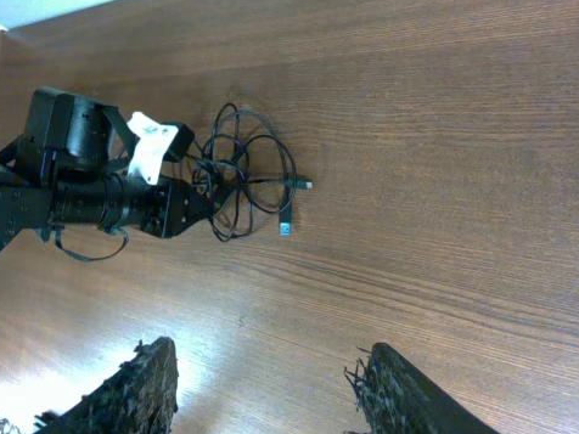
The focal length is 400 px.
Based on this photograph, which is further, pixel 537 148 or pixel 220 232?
pixel 220 232

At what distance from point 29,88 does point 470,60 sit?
837 mm

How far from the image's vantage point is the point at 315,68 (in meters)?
0.478

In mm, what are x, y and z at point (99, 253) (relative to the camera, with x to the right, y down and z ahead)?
(-319, 61, 648)

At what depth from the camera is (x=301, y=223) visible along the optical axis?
0.471 meters

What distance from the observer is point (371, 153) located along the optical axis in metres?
0.436

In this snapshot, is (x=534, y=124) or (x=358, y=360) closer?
(x=534, y=124)

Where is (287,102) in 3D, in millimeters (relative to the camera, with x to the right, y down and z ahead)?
(-3, -143, 494)

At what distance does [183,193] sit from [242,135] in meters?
0.131

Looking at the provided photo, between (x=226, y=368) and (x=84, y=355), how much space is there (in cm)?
30.0

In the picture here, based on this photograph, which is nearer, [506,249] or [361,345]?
[506,249]

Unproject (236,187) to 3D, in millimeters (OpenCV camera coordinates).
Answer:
(-70, -38, 519)

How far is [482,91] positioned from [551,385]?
0.274 m

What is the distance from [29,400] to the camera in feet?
2.345

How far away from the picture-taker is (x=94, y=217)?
371 millimetres

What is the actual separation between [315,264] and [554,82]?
0.952ft

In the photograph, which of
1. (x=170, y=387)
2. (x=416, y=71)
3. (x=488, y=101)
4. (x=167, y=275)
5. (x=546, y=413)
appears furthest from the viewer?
(x=167, y=275)

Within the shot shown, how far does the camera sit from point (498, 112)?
1.247ft

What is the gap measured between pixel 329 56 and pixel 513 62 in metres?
0.195

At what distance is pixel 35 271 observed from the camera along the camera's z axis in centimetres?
73.5

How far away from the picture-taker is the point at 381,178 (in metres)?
0.429

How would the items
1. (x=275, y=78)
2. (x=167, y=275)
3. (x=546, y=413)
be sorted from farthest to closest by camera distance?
(x=167, y=275) > (x=275, y=78) > (x=546, y=413)

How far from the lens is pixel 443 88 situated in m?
0.406
